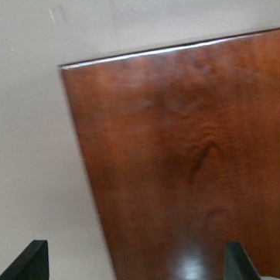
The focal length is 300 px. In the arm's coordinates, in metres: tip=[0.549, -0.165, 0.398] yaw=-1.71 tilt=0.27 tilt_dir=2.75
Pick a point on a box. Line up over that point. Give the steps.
Box: at (193, 170)
Going straight down, the gripper lands at: (158, 132)
Gap right in the picture ≈ 0.041 m
Gap up in the picture ≈ -0.048 m
Picture right, in the arm's axes = (cos(yaw), sin(yaw)) = (cos(-1.71), sin(-1.71)) = (-0.139, -0.990)
Picture up, in the arm's axes = (-sin(yaw), cos(yaw)) = (0.990, -0.139)
Move = gap right × picture right + gap up × picture up = 0.041 × (-0.139, -0.990) + (-0.048) × (0.990, -0.139) = (-0.053, -0.034) m
New position = tip + move = (0.549, -0.165) + (-0.053, -0.034) = (0.496, -0.199) m
Distance to move = √((-0.053)² + (-0.034)²) = 0.063 m
Already lined up (within 0.02 m)? 0.063 ≥ 0.02, so no
